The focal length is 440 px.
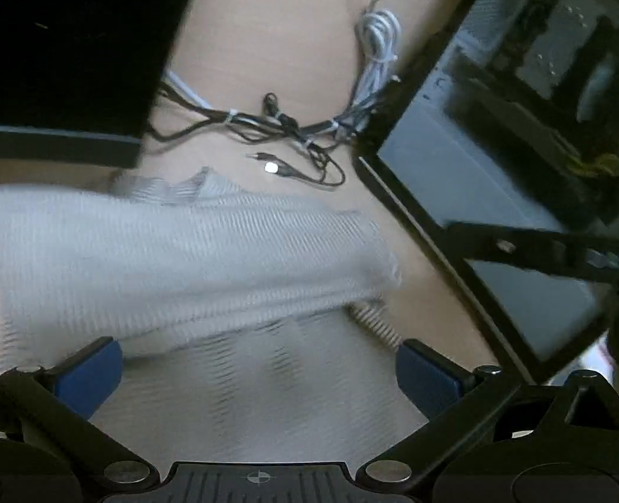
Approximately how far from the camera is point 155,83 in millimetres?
191

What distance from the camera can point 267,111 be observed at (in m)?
0.505

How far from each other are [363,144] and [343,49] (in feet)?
0.413

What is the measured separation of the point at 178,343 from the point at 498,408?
0.595 feet

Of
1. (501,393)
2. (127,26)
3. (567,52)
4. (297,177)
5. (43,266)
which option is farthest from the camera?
(297,177)

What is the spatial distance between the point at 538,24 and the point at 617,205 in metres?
0.198

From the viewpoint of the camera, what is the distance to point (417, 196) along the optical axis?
0.504 metres

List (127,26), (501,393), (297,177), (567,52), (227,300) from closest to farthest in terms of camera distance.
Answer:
(501,393) < (127,26) < (227,300) < (567,52) < (297,177)

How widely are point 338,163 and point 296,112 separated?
3.35 inches

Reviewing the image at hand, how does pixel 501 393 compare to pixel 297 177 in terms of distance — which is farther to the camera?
pixel 297 177

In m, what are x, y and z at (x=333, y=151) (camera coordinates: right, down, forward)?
(0.033, -0.131, 0.573)

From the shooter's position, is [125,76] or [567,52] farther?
[567,52]

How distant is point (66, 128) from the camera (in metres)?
0.180

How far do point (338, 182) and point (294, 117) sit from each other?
10.3 cm

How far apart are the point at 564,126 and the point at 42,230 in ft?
1.470

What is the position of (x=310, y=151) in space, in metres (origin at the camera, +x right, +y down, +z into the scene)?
(0.002, -0.118, 0.514)

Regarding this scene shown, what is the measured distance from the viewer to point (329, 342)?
294mm

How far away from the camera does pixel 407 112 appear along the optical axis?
1.665 ft

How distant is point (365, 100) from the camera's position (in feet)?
1.797

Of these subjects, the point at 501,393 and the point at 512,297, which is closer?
the point at 501,393

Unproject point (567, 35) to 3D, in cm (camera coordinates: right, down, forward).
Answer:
(26.7, -21.1, 35.3)

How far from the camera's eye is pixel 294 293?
0.286m

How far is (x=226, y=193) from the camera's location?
330 millimetres
